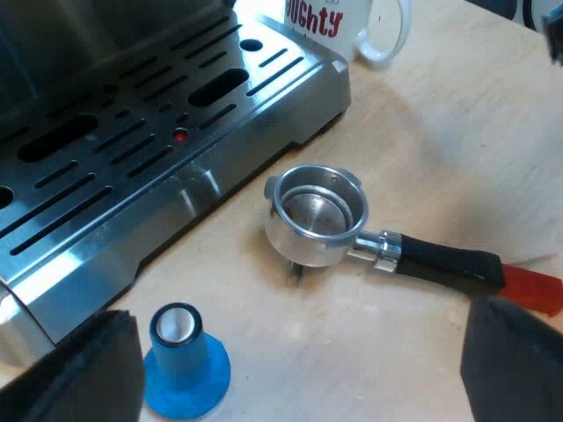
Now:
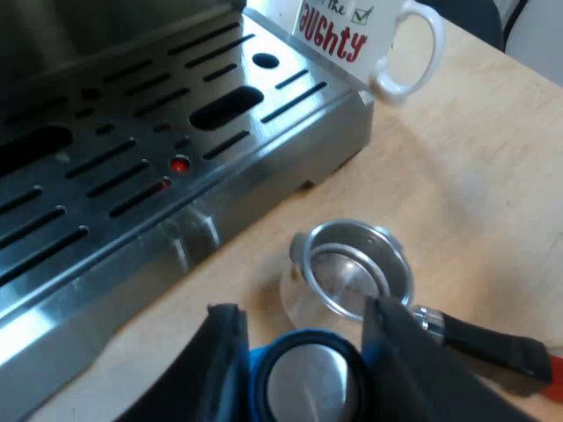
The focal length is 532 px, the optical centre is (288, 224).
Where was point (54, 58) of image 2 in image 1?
[79, 63]
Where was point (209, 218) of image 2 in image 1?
[209, 171]
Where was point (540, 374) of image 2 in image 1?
[494, 280]
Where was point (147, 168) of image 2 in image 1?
[154, 140]
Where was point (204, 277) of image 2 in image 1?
[212, 225]
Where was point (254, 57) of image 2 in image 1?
[241, 43]
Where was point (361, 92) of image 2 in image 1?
[334, 62]
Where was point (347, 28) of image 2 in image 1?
[323, 8]
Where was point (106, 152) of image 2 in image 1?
[123, 131]
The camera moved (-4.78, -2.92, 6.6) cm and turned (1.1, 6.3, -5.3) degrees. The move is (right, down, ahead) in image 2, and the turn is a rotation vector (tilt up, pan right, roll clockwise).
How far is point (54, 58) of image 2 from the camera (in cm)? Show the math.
In image 1: (79, 63)
Lens distortion: small
Corrected for the turn = (79, 63) rotated by (-1.1, -6.3, 5.3) degrees = (26, 44)
Shift in x = 26 − 54 = -28 px
Pixels from centre = 26 − 288 = -262 px
Depth = (focal length × move right − pixels from centre × move ahead) ÷ shift = (532 × (-4.78) − (-262) × 6.6) ÷ (-28) = (-2542.96 − (-1729.2)) ÷ (-28) = -813.76 ÷ (-28) = 29.1 cm
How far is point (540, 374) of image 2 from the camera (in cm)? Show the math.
In image 1: (494, 280)
Lens distortion: small
Corrected for the turn = (494, 280) rotated by (-1.1, -6.3, 5.3) degrees = (423, 304)
Shift in x = 423 − 540 = -117 px
Pixels from centre = 423 − 288 = 135 px
Depth = (focal length × move right − pixels from centre × move ahead) ÷ shift = (532 × (-4.78) − 135 × 6.6) ÷ (-117) = (-2542.96 − 891) ÷ (-117) = -3433.96 ÷ (-117) = 29.4 cm
